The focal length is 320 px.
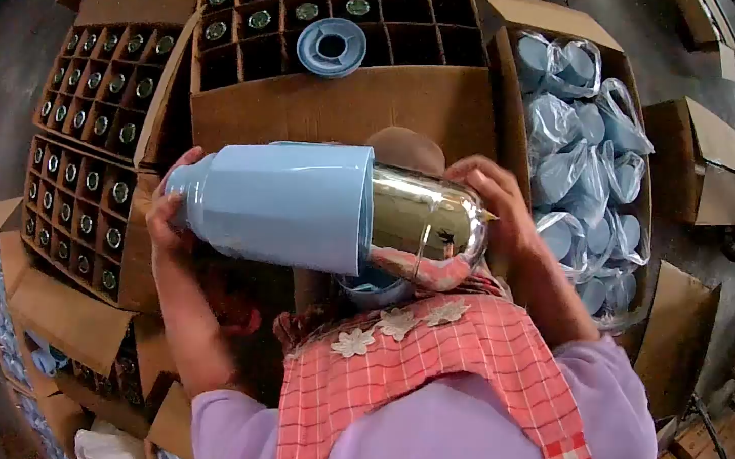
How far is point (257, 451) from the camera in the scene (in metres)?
0.199

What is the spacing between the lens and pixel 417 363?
0.247 meters

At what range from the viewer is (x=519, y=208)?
0.303m

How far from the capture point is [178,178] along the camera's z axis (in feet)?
1.000

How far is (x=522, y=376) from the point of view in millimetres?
200

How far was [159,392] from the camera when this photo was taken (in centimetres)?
64.3

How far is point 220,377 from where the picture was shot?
1.061 feet

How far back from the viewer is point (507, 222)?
0.292 metres

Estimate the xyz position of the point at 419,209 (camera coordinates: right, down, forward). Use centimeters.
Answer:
(4.4, -1.6, 26.2)

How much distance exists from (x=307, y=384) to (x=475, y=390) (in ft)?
0.468

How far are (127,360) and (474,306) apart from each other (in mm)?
863

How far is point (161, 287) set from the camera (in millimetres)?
323

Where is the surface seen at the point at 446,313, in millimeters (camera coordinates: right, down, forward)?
(75, 78, 282)

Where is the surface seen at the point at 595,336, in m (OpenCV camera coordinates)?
(0.277, 0.124, 0.288)
